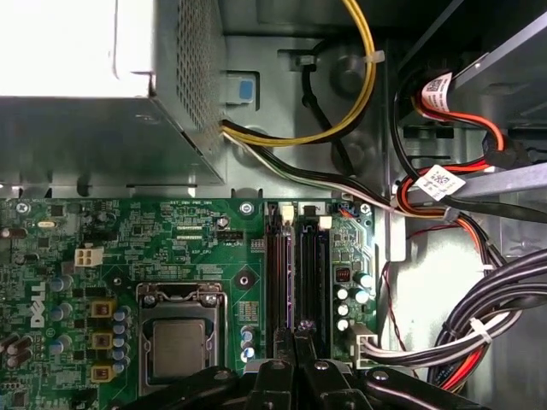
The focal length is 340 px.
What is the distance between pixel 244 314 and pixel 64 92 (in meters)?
0.17

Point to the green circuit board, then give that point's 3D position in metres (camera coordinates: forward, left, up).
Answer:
(129, 231), at (0.202, 0.086, -0.013)

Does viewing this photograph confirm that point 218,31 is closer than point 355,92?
Yes

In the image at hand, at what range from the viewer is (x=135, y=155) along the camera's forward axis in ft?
0.39

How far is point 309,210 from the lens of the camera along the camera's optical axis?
19.9 cm

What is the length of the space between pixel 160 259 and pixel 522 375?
0.830 ft

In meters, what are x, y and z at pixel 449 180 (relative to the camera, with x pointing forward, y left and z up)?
(0.132, -0.069, 0.011)

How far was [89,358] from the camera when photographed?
0.645ft

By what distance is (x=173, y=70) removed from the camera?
81mm

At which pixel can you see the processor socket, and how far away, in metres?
(179, 341), 0.195 metres

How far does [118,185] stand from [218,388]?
15.4cm

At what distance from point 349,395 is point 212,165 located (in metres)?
0.10

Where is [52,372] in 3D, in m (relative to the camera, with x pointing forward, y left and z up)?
(0.196, 0.129, -0.096)

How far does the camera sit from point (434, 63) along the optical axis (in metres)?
0.15

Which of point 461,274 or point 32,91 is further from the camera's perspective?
point 461,274

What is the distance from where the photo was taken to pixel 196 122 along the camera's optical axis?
0.368ft

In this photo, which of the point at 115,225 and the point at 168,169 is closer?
the point at 168,169

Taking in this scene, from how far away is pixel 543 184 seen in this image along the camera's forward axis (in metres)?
0.10

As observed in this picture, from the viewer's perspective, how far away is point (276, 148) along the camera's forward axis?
0.712ft
